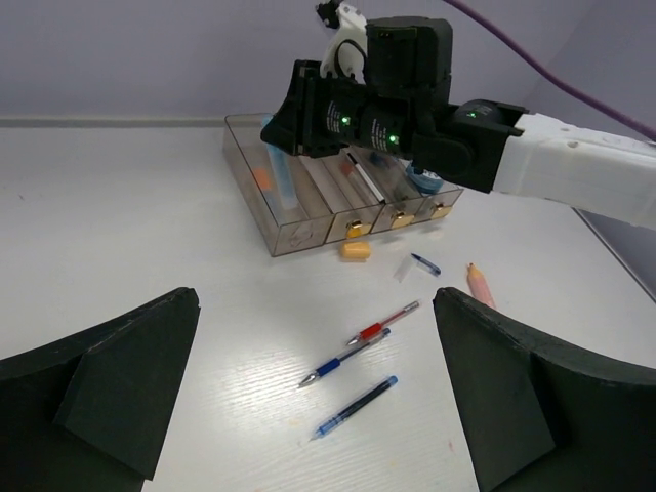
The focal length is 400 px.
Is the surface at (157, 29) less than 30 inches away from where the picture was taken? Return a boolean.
true
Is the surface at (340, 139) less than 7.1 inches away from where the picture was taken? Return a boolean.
false
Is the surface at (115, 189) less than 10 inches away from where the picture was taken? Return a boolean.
false
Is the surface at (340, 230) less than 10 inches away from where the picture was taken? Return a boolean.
false
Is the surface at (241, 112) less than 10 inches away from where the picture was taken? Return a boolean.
false
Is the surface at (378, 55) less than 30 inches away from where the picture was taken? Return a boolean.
true
